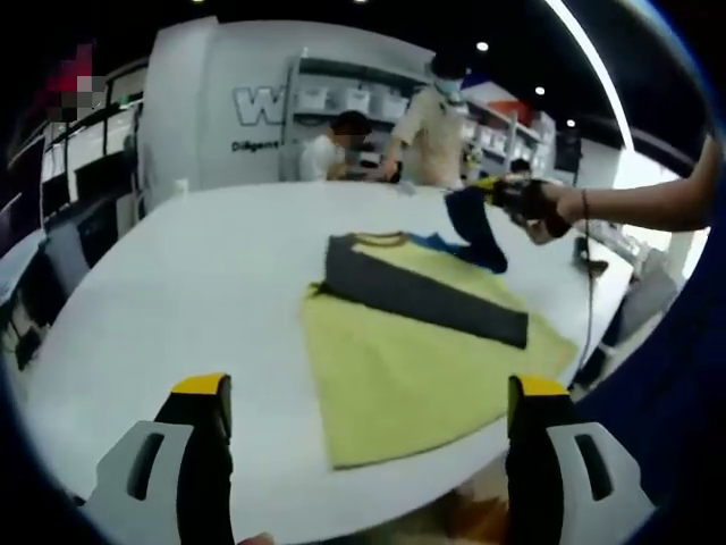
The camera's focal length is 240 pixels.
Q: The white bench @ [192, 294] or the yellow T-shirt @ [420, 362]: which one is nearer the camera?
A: The yellow T-shirt
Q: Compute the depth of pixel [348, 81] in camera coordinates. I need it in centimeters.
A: Approx. 214.7 centimeters
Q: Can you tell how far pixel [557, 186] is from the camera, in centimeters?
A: Approx. 27.9 centimeters
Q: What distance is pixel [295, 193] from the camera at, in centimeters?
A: Approx. 85.8 centimeters
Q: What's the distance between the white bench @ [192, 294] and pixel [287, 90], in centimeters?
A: Approx. 270.0 centimeters
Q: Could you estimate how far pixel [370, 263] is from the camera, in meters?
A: Approx. 0.420 meters
